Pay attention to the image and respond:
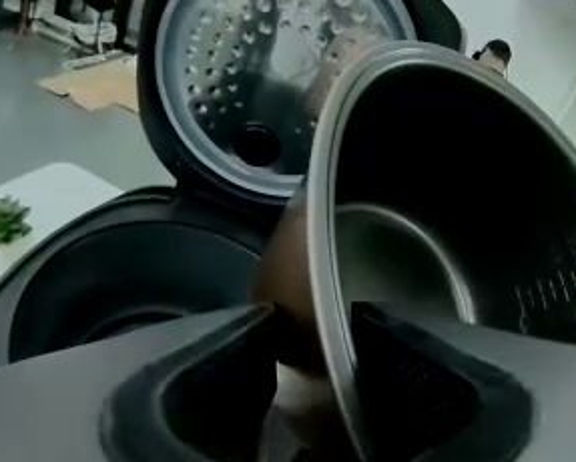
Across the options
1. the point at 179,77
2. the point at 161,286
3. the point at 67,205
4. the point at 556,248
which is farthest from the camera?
the point at 67,205

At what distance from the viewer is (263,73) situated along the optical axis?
0.233 meters

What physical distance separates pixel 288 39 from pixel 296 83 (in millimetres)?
39

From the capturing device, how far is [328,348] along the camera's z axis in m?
0.083

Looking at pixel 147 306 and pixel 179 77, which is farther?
pixel 147 306

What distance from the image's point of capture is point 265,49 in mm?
218

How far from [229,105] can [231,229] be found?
12.4 centimetres

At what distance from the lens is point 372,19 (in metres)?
0.187

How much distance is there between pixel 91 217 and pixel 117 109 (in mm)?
2344

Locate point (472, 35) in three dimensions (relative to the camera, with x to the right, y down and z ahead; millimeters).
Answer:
(1714, -1734, 2097)

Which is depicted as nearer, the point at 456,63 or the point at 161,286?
the point at 456,63

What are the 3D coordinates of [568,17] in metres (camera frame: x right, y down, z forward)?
(2.779, -1.932, 1.752)

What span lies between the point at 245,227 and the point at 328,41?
198mm

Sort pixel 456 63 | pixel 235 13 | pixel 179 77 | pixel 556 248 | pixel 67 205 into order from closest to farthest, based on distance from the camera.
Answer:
pixel 456 63
pixel 556 248
pixel 235 13
pixel 179 77
pixel 67 205

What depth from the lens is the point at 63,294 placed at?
23.7 centimetres

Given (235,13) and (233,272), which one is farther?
(233,272)

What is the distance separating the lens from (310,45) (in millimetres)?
211

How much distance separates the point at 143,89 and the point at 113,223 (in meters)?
0.124

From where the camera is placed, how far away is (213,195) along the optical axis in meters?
0.310

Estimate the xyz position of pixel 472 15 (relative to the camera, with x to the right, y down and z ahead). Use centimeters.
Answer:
(169.1, -189.0, 199.0)

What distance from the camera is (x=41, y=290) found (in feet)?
0.695

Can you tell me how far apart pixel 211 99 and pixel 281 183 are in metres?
0.108

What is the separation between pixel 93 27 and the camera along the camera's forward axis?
2.404 metres
